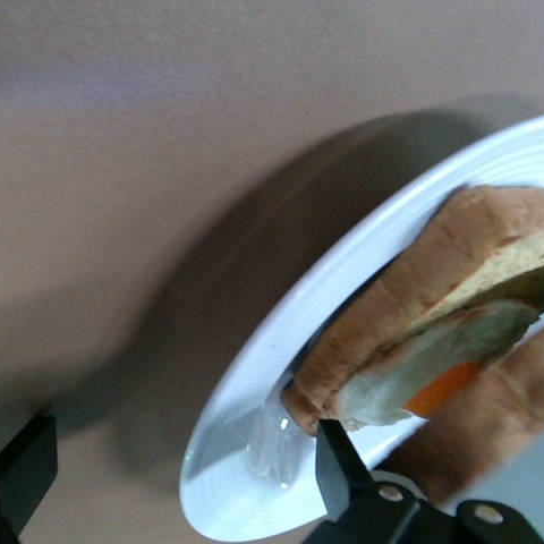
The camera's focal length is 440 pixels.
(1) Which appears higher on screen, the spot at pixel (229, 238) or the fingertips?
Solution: the spot at pixel (229, 238)
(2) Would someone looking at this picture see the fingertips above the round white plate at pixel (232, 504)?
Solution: yes
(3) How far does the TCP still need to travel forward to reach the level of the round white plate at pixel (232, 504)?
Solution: 1.2 centimetres
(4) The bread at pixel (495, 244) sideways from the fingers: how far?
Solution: 8.2 centimetres to the right
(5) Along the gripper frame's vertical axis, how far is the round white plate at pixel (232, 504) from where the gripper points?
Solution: 3.2 centimetres down
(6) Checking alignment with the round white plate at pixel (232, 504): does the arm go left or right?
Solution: right
